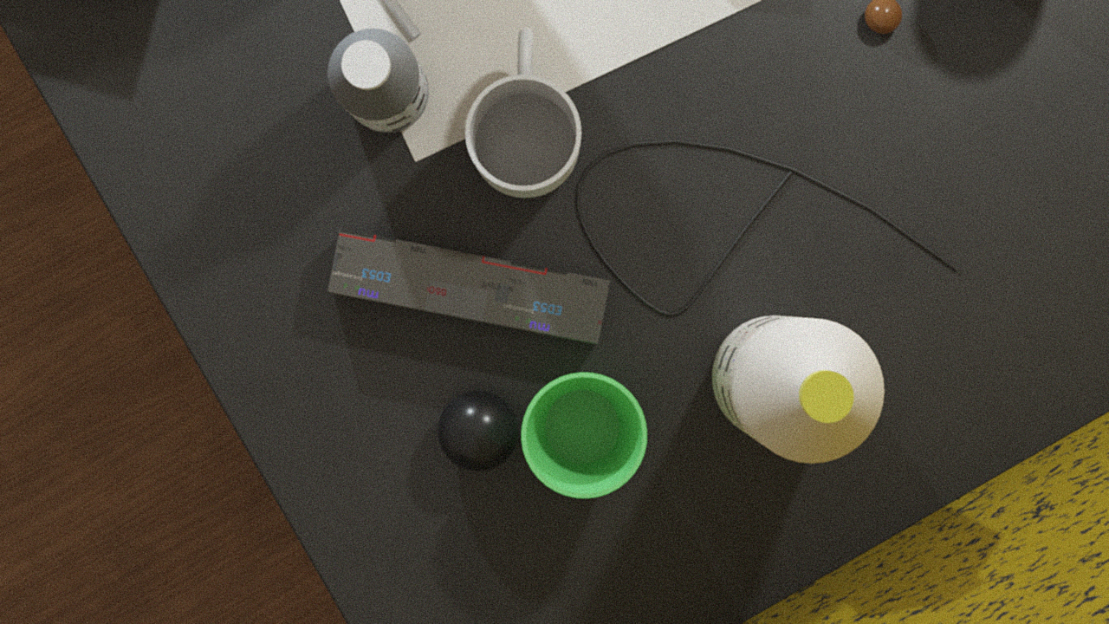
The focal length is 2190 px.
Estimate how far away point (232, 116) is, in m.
1.566
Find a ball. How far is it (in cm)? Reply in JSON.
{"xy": [477, 431], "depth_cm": 151.1}
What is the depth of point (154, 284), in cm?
156.7
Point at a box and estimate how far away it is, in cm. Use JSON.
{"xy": [468, 286], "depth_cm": 152.4}
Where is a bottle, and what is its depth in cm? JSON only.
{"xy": [799, 386], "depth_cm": 127.4}
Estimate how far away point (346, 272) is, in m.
1.524
